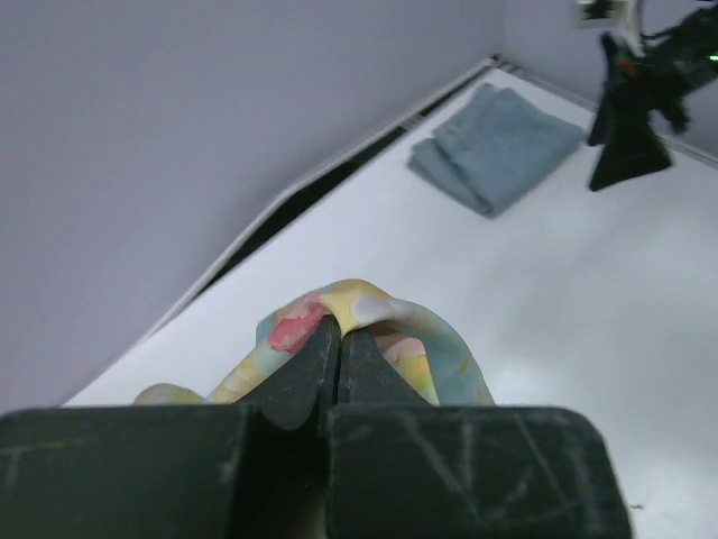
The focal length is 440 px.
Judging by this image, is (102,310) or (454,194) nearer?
(102,310)

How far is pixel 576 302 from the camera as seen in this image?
0.630 metres

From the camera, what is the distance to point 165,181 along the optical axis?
0.576 m

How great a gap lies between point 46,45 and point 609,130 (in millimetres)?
525

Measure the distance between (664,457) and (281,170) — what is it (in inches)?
26.25

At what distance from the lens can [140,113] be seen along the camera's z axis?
496 millimetres

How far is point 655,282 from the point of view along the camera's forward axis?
0.629m

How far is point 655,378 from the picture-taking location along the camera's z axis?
0.563 meters

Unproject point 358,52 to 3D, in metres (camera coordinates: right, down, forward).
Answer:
(-0.006, -0.349, 0.682)

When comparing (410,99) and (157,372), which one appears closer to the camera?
(157,372)

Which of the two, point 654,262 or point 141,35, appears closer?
point 141,35

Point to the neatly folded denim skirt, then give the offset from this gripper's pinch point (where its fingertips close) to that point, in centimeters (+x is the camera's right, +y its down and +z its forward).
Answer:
(499,146), offset (24.2, -23.7, 59.9)

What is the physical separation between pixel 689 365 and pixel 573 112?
0.500 m

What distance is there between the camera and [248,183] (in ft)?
2.273

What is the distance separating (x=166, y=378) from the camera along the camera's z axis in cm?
65.0

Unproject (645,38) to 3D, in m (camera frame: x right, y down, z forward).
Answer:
(0.260, -0.217, 0.399)

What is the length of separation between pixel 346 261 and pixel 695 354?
0.504 meters

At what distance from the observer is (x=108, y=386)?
0.655 meters
